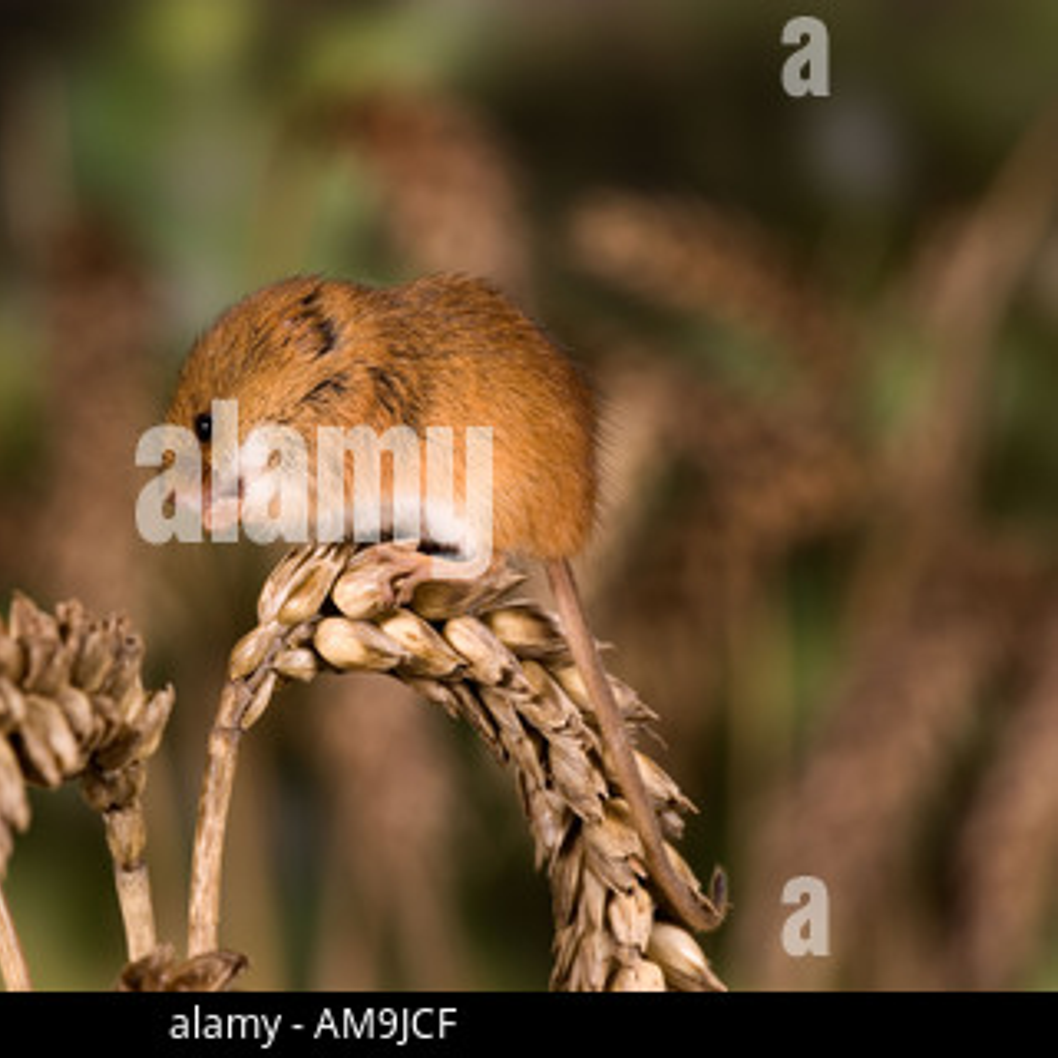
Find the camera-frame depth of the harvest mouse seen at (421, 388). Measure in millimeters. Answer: 276 mm
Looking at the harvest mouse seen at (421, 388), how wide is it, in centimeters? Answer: 3.3 cm
